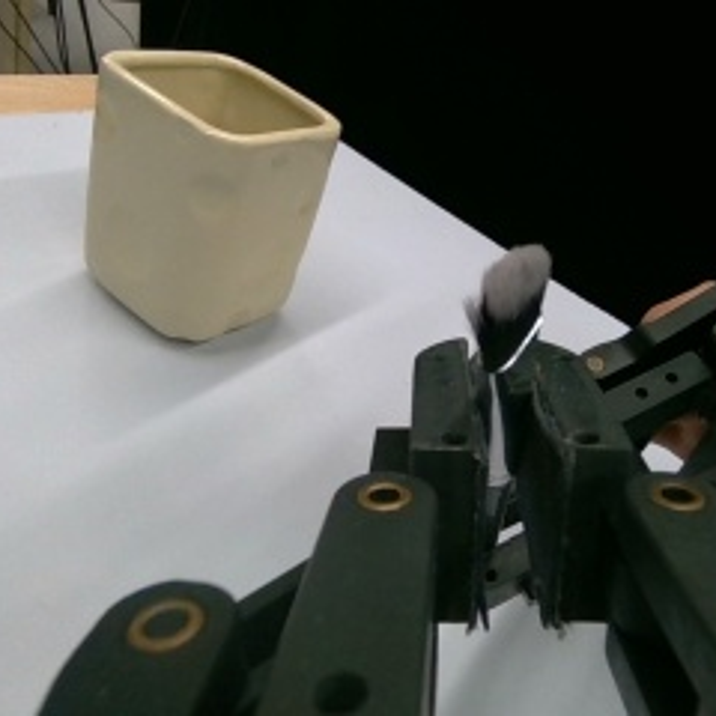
How wide is the cup where the fingers would close on it? Measure in millimeters. I'd estimate 98 mm.
What depth does the camera see the cup at? Measure in millimeters. 239 mm.
